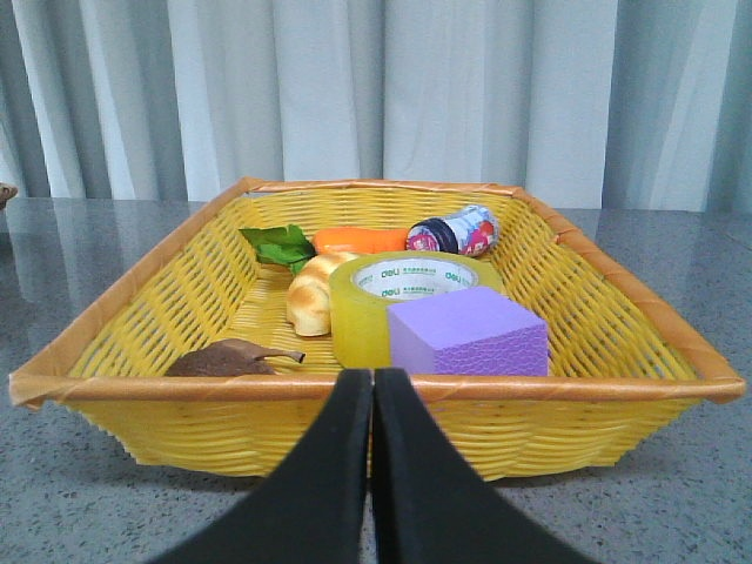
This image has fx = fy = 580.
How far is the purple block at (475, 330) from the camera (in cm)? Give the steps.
Physical size ≈ 7.7 cm
Opposite edges: (390, 329), (546, 331)
Size in pixels = √((546 - 390)² + (331 - 329)²) = 156 px
Distance = focal length × physical size / size in pixels = 580 × 7.7 / 156 = 28.6 cm
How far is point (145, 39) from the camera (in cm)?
71.3
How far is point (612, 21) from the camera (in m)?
0.649
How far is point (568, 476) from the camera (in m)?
0.281
